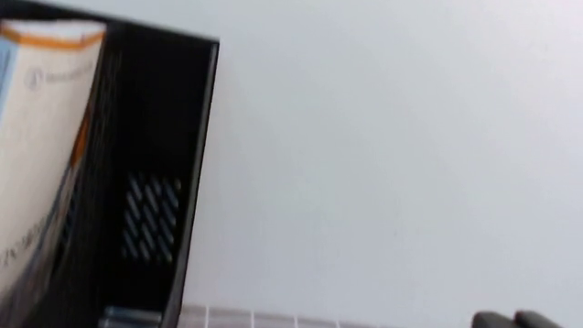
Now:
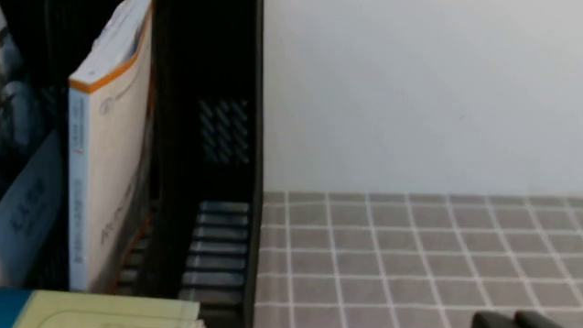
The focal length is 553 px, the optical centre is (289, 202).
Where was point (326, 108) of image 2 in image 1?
[260, 207]
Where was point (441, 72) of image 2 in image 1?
[375, 182]
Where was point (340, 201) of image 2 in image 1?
[267, 316]
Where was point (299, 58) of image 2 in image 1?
[239, 149]
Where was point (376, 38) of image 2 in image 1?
[316, 138]
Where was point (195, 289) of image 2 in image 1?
out of view
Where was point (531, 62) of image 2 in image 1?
[458, 182]
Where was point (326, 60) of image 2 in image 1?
[265, 155]
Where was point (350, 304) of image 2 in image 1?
out of view
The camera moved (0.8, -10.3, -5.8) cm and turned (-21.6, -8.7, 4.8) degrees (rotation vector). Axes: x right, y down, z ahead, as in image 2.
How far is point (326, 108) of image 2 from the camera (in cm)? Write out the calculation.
Same point in image 1: (260, 207)
Lens distortion: small
Without the rotation = (260, 207) rotated by (21.6, 8.7, -4.8) degrees = (337, -13)
Disparity in y = -13 − 108 = -121 px
Pixels from centre = -13 − 202 = -215 px
Depth = (focal length × move down − pixels from centre × move ahead) / disparity = (553 × (-10.3) − (-215) × (-5.8)) / (-121) = (-5695.9 − 1247) / (-121) = -6942.9 / (-121) = 57.4 cm
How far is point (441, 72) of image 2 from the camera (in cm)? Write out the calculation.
Same point in image 1: (375, 182)
Lens distortion: small
Without the rotation = (375, 182) rotated by (21.6, 8.7, -4.8) degrees = (466, -58)
Disparity in y = -58 − 72 = -130 px
Pixels from centre = -58 − 202 = -260 px
Depth = (focal length × move down − pixels from centre × move ahead) / disparity = (553 × (-10.3) − (-260) × (-5.8)) / (-130) = (-5695.9 − 1508) / (-130) = -7203.9 / (-130) = 55.4 cm
